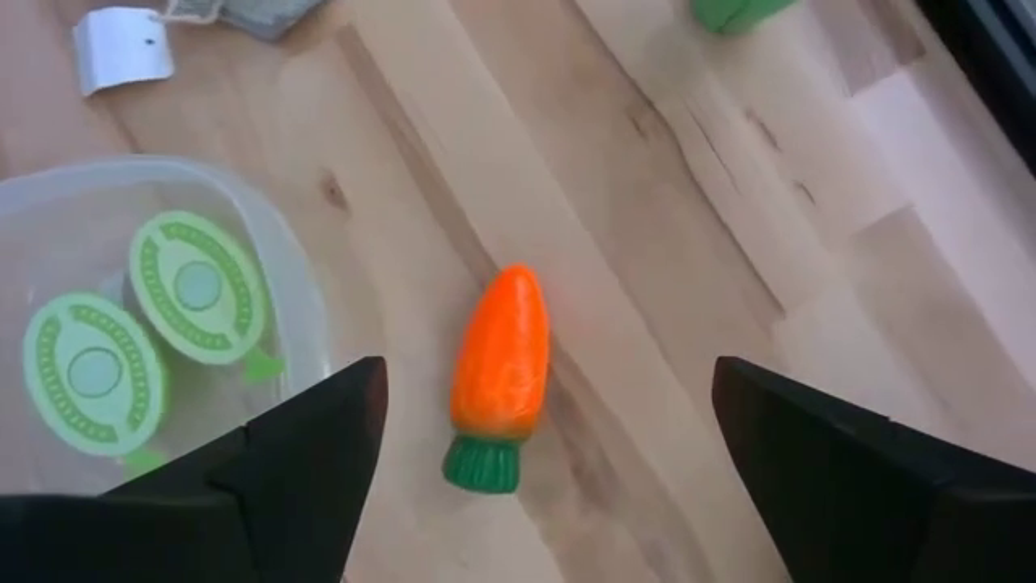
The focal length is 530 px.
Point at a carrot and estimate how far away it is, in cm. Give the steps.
Pixel: (499, 371)
Edge pixels: (485, 493), (512, 266)
Apparent size = √((512 − 485)² + (493 − 266)²) = 229 px
Real size ≈ 9.8 cm
Distance from the camera = focal length × real size / apparent size = 530 × 9.8 / 229 = 22.7 cm
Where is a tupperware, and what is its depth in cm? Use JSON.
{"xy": [49, 212], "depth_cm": 21.2}
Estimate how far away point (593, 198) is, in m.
0.246
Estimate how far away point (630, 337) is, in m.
0.242
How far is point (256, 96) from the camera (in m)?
0.255
